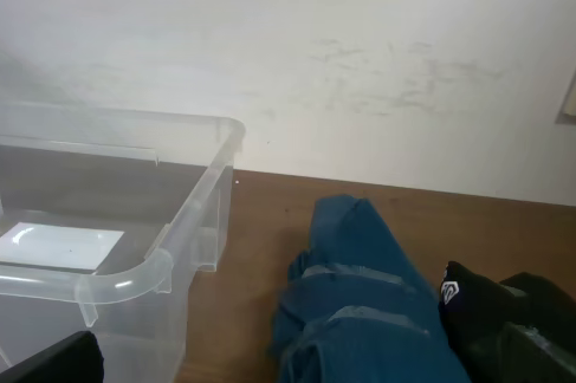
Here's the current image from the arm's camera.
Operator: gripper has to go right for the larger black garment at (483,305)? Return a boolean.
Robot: True
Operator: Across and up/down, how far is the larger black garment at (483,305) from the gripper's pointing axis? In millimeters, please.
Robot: You'd move 157 mm to the right and 123 mm down.
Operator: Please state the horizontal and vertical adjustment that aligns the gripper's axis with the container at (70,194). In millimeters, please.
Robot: To line the gripper up with the container at (70,194) in its own frame, it should move 257 mm to the left and 99 mm down.
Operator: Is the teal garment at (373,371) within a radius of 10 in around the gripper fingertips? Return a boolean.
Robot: True
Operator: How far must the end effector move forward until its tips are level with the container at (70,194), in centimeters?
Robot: 34.8 cm from the fingertips.
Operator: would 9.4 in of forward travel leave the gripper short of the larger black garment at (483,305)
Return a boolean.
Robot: False
